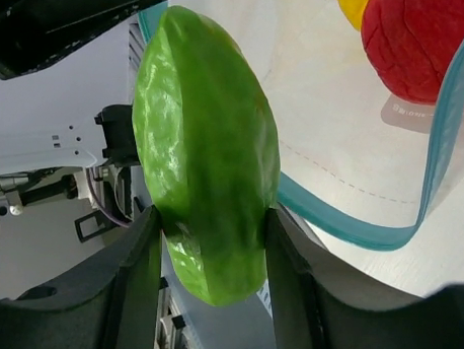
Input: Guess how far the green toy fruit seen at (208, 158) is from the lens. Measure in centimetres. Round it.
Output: around 12 centimetres
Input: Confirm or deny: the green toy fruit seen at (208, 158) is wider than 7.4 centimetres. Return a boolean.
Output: false
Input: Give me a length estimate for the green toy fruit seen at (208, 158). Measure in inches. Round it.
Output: around 4 inches
